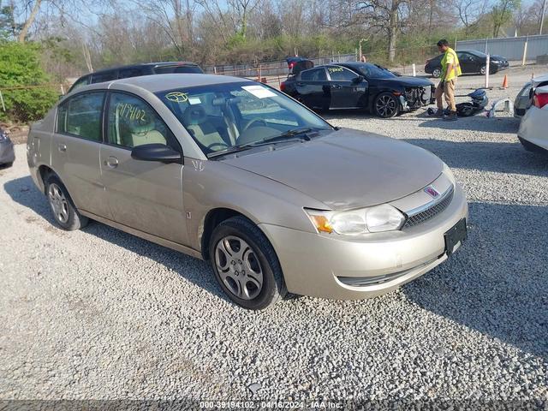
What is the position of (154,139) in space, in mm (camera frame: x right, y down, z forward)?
(-978, -543, 3672)

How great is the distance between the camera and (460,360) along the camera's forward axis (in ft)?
8.55

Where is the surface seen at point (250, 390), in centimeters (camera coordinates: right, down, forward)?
(-13, 104, 252)

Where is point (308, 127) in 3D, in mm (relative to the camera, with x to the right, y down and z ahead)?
(314, -710, 4062)

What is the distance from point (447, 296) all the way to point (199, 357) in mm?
1794

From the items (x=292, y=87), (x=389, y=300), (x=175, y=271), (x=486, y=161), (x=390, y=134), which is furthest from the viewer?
(x=292, y=87)

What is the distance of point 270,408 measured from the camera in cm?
239

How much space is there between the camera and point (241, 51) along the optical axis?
161 ft

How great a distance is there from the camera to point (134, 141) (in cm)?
388

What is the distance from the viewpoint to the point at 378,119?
11359 mm

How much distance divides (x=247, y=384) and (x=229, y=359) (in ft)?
0.88

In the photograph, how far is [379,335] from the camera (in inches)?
114

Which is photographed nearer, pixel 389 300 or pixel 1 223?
pixel 389 300

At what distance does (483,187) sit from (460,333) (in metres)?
3.18

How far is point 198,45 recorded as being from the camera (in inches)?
2156

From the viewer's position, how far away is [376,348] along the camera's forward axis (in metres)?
2.78

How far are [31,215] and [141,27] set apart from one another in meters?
58.0

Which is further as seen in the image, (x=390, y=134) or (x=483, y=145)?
(x=390, y=134)

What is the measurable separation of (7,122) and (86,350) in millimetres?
14043

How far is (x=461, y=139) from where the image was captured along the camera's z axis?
26.8ft

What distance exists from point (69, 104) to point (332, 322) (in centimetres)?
366

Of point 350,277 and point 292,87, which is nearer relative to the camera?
point 350,277

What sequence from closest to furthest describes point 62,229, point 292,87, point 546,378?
point 546,378 < point 62,229 < point 292,87
